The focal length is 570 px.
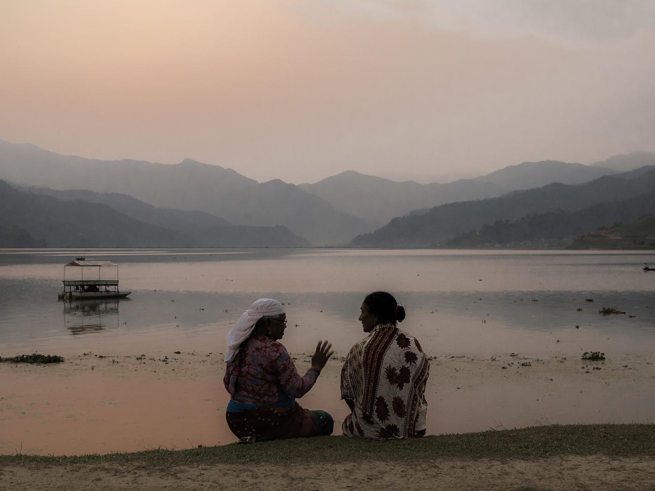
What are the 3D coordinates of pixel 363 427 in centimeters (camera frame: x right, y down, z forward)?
(51, 257, 805)

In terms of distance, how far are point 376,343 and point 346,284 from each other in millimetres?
54606

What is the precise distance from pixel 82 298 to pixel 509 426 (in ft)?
131

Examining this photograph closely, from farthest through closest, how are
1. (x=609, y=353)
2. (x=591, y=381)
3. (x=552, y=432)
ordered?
(x=609, y=353)
(x=591, y=381)
(x=552, y=432)

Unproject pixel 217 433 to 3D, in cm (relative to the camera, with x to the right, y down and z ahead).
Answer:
(-219, 375, 1136)

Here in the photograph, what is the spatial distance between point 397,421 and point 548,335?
1967cm

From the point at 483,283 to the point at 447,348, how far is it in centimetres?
4034

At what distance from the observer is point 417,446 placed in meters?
7.71

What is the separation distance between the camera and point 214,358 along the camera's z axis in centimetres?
1916

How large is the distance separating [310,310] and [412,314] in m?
6.67

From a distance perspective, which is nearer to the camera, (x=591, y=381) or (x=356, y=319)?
(x=591, y=381)

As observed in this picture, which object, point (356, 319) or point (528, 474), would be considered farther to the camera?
point (356, 319)

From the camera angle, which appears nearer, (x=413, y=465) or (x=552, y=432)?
(x=413, y=465)

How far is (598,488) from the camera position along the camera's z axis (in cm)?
642

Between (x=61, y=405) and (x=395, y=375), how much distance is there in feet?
30.0

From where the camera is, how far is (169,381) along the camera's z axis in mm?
15678

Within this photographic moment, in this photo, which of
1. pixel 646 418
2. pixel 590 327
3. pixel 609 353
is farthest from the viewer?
pixel 590 327

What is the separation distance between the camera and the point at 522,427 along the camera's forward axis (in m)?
11.2

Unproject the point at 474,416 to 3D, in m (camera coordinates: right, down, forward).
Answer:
(3.26, 3.79, 12.61)

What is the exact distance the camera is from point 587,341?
23.4m

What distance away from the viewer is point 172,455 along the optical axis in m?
7.88

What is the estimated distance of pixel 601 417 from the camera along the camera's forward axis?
12241mm

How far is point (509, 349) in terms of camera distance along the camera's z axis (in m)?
21.9
